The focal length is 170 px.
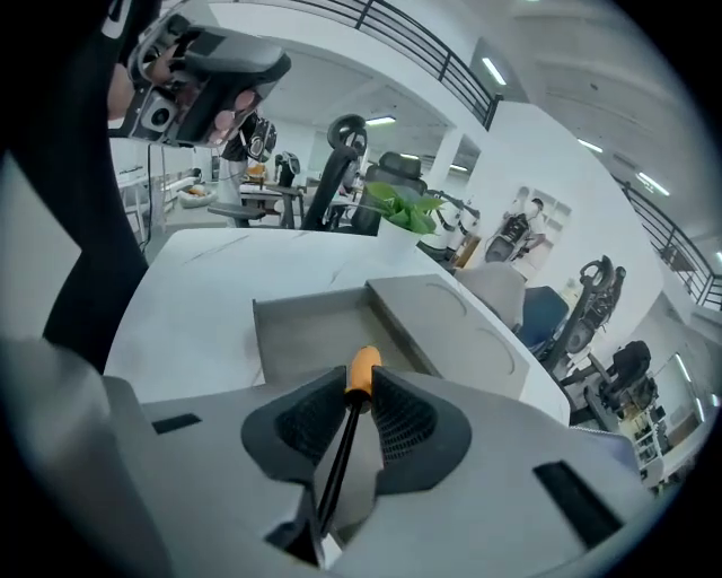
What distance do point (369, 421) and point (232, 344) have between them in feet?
0.517

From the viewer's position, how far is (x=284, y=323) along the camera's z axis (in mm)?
185

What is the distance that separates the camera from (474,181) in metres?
2.684

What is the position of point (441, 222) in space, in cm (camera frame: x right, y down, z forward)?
(123.8, -93.6, 238.7)

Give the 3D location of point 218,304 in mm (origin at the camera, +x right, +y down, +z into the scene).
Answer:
(-182, 26, 178)

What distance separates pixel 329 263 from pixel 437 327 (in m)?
0.226

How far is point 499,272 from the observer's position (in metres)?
0.841

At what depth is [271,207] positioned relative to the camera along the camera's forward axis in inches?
85.35

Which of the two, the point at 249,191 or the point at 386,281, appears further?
the point at 249,191

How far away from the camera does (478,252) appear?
247.5 centimetres

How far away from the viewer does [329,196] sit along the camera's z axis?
61.7 centimetres

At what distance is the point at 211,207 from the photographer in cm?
47.9

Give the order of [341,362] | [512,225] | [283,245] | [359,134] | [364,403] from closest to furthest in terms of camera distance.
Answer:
[364,403]
[341,362]
[283,245]
[359,134]
[512,225]

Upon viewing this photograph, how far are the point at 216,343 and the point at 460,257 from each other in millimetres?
3221

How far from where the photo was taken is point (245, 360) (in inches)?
5.60

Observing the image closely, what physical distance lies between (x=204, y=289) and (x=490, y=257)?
2.489 meters

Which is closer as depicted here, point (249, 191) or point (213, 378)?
point (213, 378)
